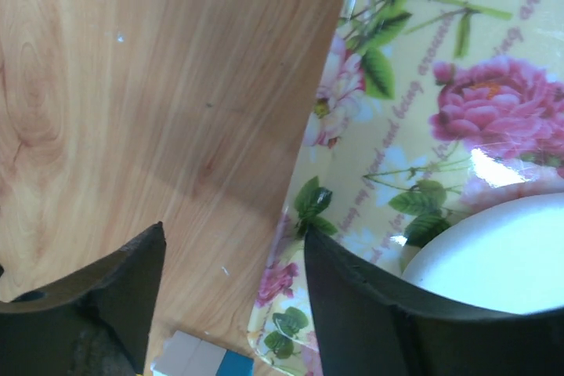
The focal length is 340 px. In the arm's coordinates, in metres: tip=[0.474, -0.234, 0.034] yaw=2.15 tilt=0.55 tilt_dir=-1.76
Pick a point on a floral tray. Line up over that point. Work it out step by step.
Floral tray: at (433, 137)
Spot straight below the gripper: (248, 212)
Gap right in the picture ≈ 0.066 m
Gap up in the picture ≈ 0.050 m
Picture right, in the arm's axes = (cos(yaw), sin(yaw)) = (cos(2.15), sin(2.15)) = (-0.547, 0.837)
Picture up, in the arm's axes = (-sin(yaw), cos(yaw)) = (-0.837, -0.547)
Move = gap right * picture right + gap up * picture up = 0.066 * (-0.547, 0.837) + 0.050 * (-0.837, -0.547) = (-0.078, 0.028) m
Goal = tip + move = (0.474, -0.234) + (-0.078, 0.028) = (0.396, -0.206) m
Length of the move = sqrt((-0.078)^2 + 0.028^2) = 0.083 m
Lined up before the move (within 0.02 m)? 0.083 >= 0.02, so no
